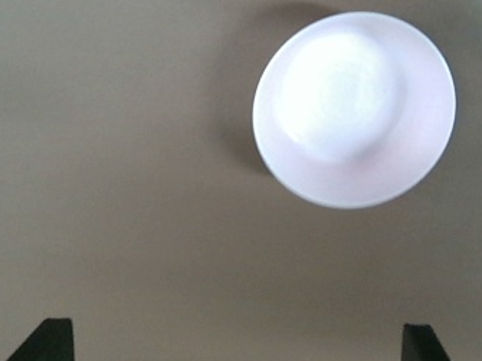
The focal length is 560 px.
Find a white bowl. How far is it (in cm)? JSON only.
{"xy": [353, 102], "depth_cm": 36.5}
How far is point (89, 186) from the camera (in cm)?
38.0
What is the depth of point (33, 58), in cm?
34.9
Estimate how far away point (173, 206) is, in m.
0.39
